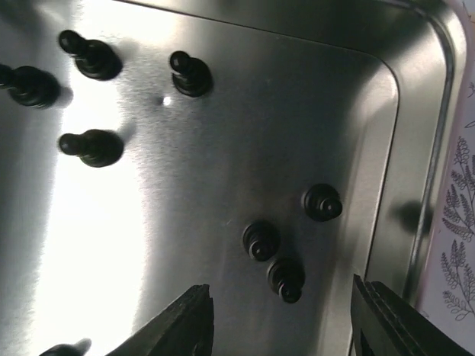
Question: Q: in the end effector's frame, how should the end effector translate to align with the tiny black pawn at (98,62) (cm)? Format: JSON Count right and up as positive.
Answer: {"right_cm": -7, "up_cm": 6}

Question: would 3.8 centimetres of forward travel leave the gripper short of the tiny black pawn at (98,62)
Format: JSON
Answer: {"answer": true}

